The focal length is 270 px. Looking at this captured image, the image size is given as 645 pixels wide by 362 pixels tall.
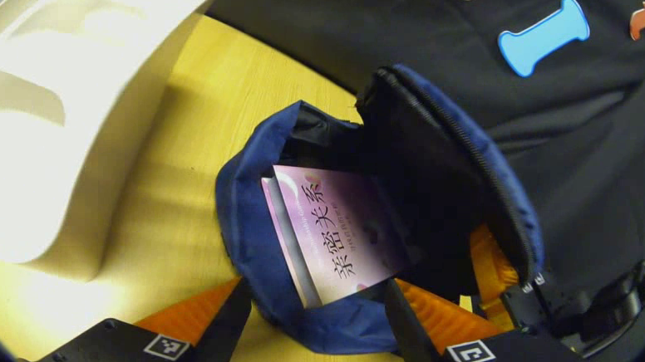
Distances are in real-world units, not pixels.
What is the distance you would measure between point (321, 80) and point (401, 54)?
0.172 meters

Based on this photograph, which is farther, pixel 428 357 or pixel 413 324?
pixel 413 324

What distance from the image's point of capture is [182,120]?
276mm

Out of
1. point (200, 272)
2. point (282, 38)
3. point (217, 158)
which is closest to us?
point (200, 272)

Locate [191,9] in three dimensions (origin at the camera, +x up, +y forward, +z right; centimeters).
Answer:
(10.9, 10.7, -7.5)

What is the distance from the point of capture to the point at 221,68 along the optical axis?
35.4 centimetres

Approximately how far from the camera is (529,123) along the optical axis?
1.312 ft

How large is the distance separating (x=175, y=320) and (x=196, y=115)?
0.905 feet

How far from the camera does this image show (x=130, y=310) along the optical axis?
0.155m

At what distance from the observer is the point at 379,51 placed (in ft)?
1.426

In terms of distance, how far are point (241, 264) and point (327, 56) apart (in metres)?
0.439

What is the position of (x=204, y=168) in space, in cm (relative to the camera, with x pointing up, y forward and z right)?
(1.6, 27.2, -12.9)

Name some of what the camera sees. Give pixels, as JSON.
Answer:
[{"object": "soft bag", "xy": [324, 326]}, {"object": "stiff book", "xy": [337, 230]}]

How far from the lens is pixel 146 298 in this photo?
0.172 metres

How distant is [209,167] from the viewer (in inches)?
10.92

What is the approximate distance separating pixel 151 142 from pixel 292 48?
0.339 metres

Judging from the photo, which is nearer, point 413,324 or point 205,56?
point 413,324

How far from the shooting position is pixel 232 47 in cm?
38.6
